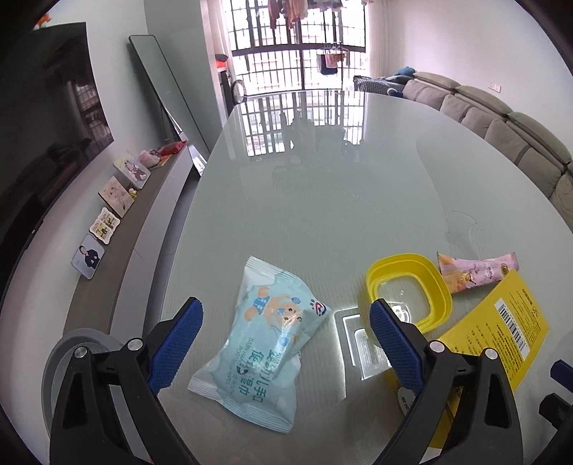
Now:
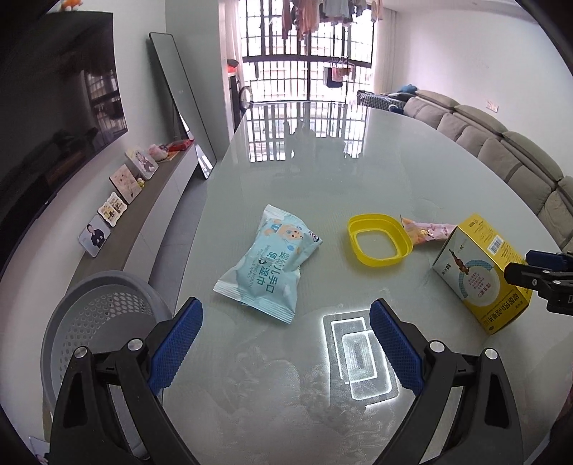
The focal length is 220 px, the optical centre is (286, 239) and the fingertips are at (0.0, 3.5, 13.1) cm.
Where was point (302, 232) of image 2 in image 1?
[300, 308]
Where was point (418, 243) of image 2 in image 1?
[456, 291]
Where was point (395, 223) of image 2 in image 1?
[427, 264]
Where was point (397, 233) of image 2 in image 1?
[431, 280]
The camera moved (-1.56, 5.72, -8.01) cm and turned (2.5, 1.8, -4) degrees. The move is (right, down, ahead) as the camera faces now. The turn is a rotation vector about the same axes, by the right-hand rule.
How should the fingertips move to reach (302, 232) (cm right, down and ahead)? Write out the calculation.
Match in image 1: (300, 308)
Lens distortion: small
Corrected for the turn = (300, 308) rotated by (-2.5, -1.8, 4) degrees = (288, 319)
Parallax in y = 319 - 232 = 87 px
Pixels from centre = 319 - 239 = 80 px
Depth = (focal length * move down - pixels from centre * move ahead) / parallax = (220 * 5.72 - 80 * (-8.01)) / 87 = (1258.4 - (-640.8)) / 87 = 1899.2 / 87 = 21.8 cm
Right of the camera = (x - centre x) * depth / focal length = (302 - 286) * 21.8 / 220 = 1.6 cm
Down from the camera = (y - centre y) * depth / focal length = (232 - 239) * 21.8 / 220 = -0.7 cm
Offset = (right, down, depth) - fingertips = (1.6, -0.7, 21.8) - (0.0, 3.5, 13.1) = (1.6, -4.2, 8.7) cm
If I closed now, would that point be between the fingertips? no
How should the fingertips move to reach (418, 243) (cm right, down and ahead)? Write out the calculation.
Match in image 1: (456, 291)
Lens distortion: too large to triangulate
Depth by eye ≈ 23.2 cm
Right of the camera ≈ 15.9 cm
Down from the camera ≈ 0.4 cm
Offset = (right, down, depth) - fingertips = (15.9, 0.4, 23.2) - (0.0, 3.5, 13.1) = (15.9, -3.1, 10.1) cm
If I closed now, would that point be between the fingertips? no
